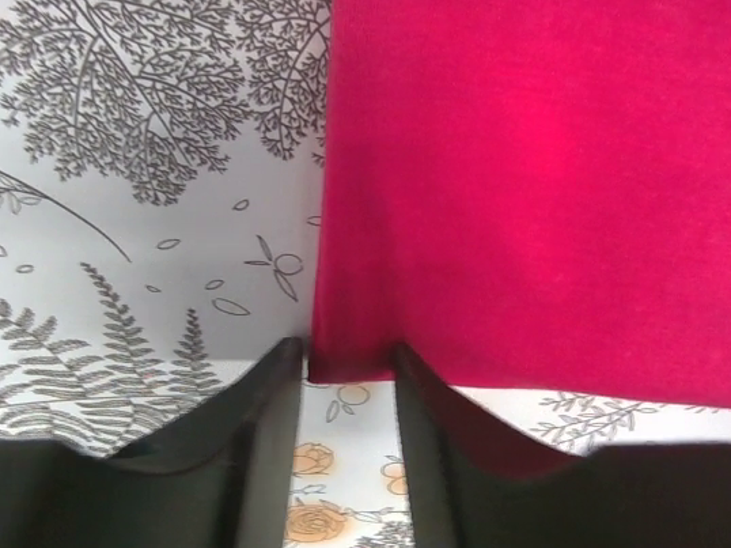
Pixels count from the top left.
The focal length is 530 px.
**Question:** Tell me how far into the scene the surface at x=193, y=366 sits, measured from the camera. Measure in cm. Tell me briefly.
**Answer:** In this image, the depth of the surface at x=193, y=366 is roughly 15.1 cm.

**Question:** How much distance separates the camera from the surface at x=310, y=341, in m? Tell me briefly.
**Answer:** Seen from the camera, the surface at x=310, y=341 lies at a depth of 0.143 m.

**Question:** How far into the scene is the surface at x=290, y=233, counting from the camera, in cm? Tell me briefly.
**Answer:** In camera coordinates, the surface at x=290, y=233 has a depth of 12.9 cm.

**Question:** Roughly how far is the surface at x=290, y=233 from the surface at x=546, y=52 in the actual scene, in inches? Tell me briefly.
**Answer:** The distance of the surface at x=290, y=233 from the surface at x=546, y=52 is about 2.7 in.

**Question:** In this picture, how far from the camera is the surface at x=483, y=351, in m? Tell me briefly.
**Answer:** In this image, the depth of the surface at x=483, y=351 is roughly 0.145 m.

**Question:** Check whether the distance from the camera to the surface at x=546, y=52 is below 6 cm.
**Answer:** no

